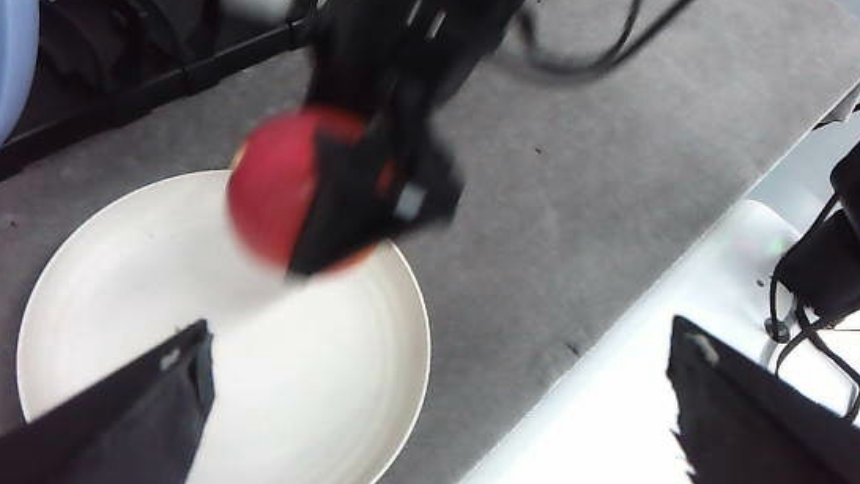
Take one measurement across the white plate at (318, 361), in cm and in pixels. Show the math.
Actual span ≈ 20.3 cm
Edge pixels: (85, 224), (377, 477)
Apparent span = sqrt((377 - 85)^2 + (477 - 224)^2) = 386 px
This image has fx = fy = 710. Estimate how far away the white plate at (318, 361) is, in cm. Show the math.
Depth = focal length * actual span / apparent span = 710 * 20.3 / 386 = 37.3 cm
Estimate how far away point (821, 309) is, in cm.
52.4
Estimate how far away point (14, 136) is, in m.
0.403
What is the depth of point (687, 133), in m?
0.621
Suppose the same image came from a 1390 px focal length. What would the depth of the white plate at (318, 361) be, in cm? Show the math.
Depth = focal length * actual span / apparent span = 1390 * 20.3 / 386 = 73.1 cm
